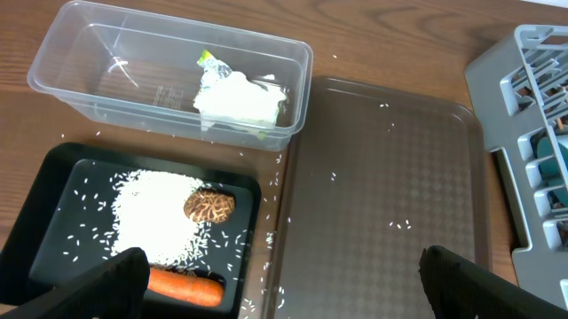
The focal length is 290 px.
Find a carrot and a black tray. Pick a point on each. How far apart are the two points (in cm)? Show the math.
Carrot: at (198, 291), depth: about 33.2 cm
Black tray: at (36, 267), depth: about 34.3 cm
Gap in the image plane: about 20.0 cm
Depth gap = 34.3 - 33.2 = 1.1 cm
Distance = sqrt(gap in the image plane^2 + depth gap^2) = sqrt(20.0^2 + 1.1^2) = 20.0 cm
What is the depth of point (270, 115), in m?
0.408
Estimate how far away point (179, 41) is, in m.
0.395
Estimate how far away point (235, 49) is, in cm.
39.5
